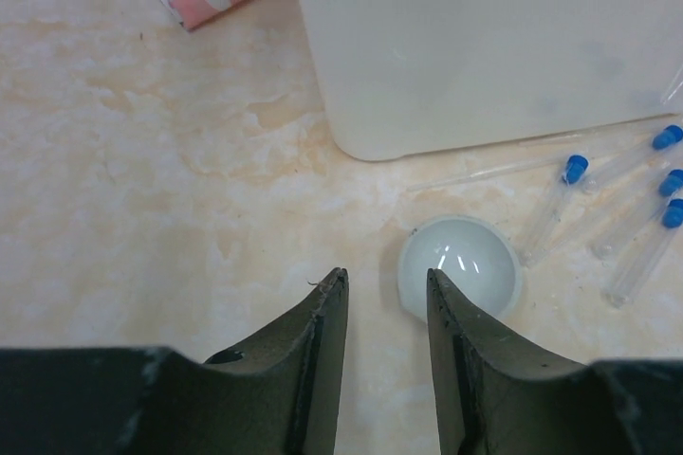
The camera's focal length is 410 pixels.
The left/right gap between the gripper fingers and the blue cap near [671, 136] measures 0.191 m right.
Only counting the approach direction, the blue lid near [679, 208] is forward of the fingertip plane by 0.088 m.
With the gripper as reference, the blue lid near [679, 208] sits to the right.
